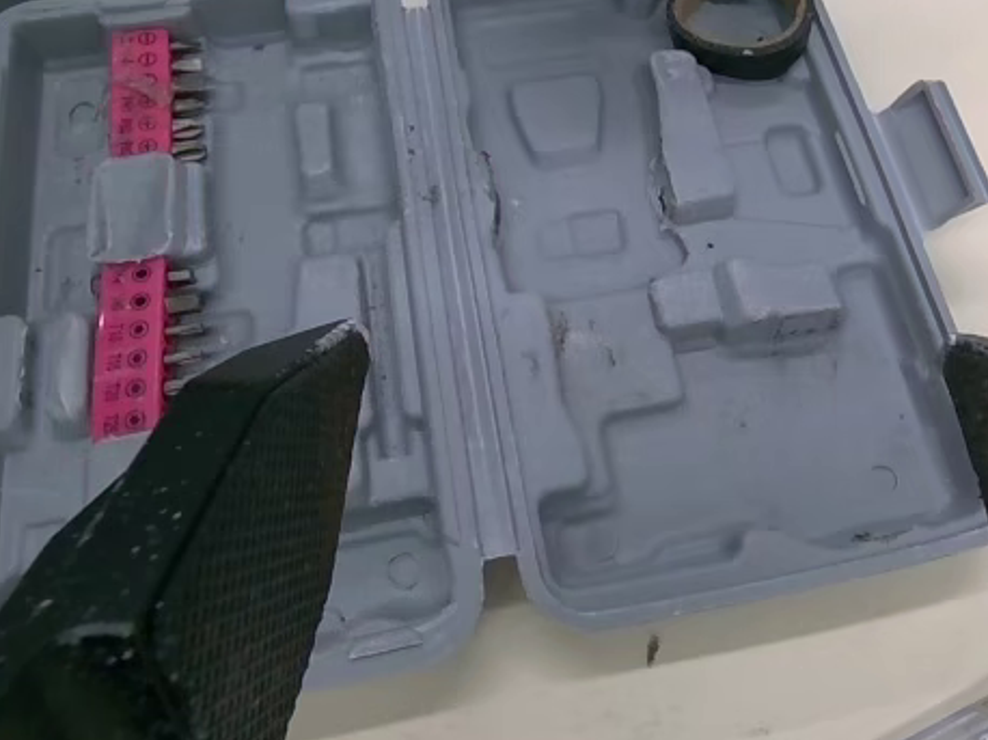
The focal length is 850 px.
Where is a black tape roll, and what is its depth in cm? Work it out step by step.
Location: (764, 57)
Edge pixels: (667, 15), (812, 15)
Span in pixels = 812 − 667 = 145 px
Physical span ≈ 4.4 cm
Distance = focal length × physical span / span in pixels = 850 × 4.4 / 145 = 25.8 cm
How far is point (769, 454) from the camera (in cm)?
21.6
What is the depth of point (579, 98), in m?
0.26
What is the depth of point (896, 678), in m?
0.20
